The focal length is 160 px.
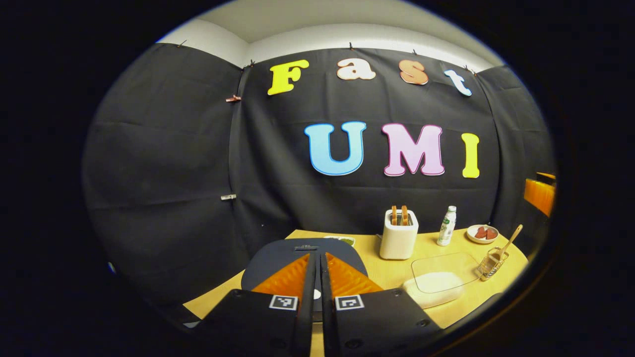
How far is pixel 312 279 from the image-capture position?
3.53 inches

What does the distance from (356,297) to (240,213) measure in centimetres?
102.9

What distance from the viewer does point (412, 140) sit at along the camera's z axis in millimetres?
708

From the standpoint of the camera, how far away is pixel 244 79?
88.2cm

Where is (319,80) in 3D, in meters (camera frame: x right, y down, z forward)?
(0.017, -0.707, 0.804)

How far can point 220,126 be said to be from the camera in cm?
80.2

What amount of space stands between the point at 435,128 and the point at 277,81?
102.5cm

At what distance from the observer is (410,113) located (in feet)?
2.274

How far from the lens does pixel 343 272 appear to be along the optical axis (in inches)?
3.89

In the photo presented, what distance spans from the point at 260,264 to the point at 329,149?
2.306 ft

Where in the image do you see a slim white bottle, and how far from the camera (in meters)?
(447, 226), 0.467 meters

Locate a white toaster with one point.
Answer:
(399,235)

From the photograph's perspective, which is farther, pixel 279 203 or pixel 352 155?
pixel 279 203

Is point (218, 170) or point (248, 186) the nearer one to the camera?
point (218, 170)

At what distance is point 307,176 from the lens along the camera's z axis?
2.824 ft

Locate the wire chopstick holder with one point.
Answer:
(490, 264)

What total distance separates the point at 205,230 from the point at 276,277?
2.846 ft

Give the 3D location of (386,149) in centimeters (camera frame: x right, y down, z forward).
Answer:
(36.5, -17.9, 76.0)

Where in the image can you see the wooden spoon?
(511, 241)

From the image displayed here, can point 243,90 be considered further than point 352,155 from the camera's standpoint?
Yes

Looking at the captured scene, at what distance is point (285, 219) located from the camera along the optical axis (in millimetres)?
920
